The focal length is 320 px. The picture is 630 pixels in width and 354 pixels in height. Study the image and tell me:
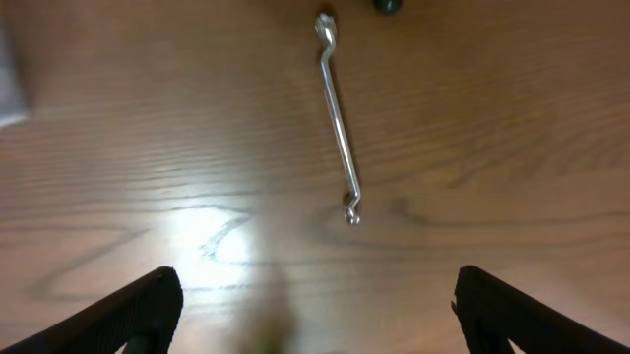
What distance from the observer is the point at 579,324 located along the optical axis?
0.061m

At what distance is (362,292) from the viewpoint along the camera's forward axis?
0.999 feet

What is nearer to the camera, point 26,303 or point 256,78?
point 256,78

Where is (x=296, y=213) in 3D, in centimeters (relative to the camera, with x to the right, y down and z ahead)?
(-1.3, 3.2, 27.1)

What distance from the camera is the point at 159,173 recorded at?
0.807 ft

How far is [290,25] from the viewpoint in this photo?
226 mm

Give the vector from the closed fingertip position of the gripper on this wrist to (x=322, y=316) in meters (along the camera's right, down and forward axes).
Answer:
(0.010, 0.101, 0.212)

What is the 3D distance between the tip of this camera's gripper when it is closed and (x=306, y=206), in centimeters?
17.6

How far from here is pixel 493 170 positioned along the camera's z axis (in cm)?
28.3

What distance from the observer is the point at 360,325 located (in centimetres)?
31.7

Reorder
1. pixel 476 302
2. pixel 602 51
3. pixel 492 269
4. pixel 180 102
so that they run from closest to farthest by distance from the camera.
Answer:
pixel 476 302 → pixel 180 102 → pixel 602 51 → pixel 492 269

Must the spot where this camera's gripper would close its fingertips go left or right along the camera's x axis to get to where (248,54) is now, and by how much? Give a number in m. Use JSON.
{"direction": "left", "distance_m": 0.045}

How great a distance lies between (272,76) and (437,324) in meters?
0.294

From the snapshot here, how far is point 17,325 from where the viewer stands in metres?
0.268

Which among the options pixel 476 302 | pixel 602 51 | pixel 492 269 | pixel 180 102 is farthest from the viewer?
pixel 492 269

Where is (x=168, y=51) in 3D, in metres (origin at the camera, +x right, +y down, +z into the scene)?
(-0.100, -0.086, 0.221)

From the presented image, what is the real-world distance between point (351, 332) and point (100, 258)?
0.238 m

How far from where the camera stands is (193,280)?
0.277 metres

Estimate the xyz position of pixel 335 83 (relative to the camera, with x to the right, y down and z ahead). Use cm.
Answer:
(1.7, -7.0, 24.2)

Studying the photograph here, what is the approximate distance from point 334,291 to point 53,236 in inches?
9.38

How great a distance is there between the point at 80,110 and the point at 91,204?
72mm

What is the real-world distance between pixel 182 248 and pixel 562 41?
0.354 meters

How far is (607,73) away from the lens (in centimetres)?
26.9

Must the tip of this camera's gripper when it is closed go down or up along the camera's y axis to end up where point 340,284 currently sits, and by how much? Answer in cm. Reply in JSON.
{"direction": "down", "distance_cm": 6.7}

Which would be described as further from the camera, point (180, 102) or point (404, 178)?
point (404, 178)

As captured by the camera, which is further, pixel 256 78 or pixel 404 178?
pixel 404 178

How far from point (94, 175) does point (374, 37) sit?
234mm
